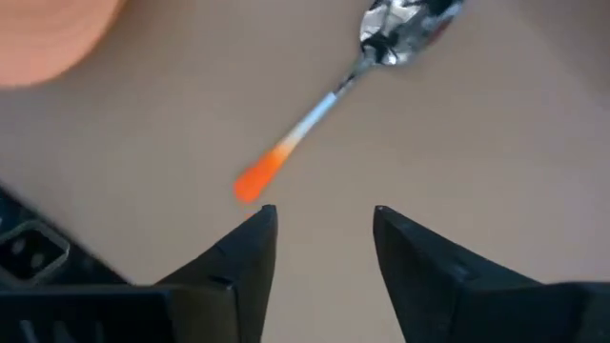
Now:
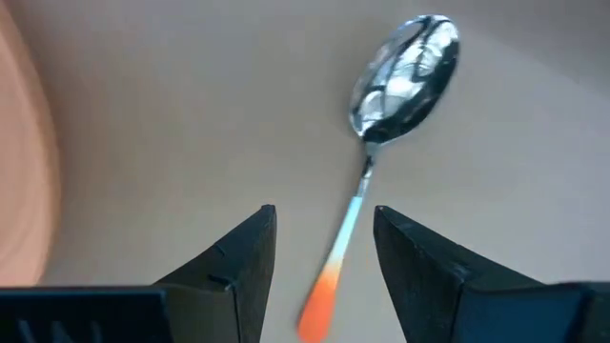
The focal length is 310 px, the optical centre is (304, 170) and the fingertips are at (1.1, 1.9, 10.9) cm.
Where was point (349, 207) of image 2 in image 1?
[322, 100]
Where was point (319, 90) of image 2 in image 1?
out of view
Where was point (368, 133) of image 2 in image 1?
[368, 41]
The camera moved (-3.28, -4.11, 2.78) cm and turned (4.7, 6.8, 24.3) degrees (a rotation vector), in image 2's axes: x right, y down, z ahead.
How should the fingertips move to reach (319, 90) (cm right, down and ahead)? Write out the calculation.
In image 1: out of view, so can't triangulate
Depth ≈ 12.1 cm
Right of the camera = (x - centre x) * depth / focal length = (319 - 304) * 12.1 / 310 = 0.6 cm
Down from the camera = (y - centre y) * depth / focal length = (90 - 170) * 12.1 / 310 = -3.1 cm
Offset = (right, down, depth) - fingertips = (0.6, -3.1, 12.1) - (1.1, 1.9, 10.9) = (-0.5, -5.0, 1.2) cm
Between the fingers? no
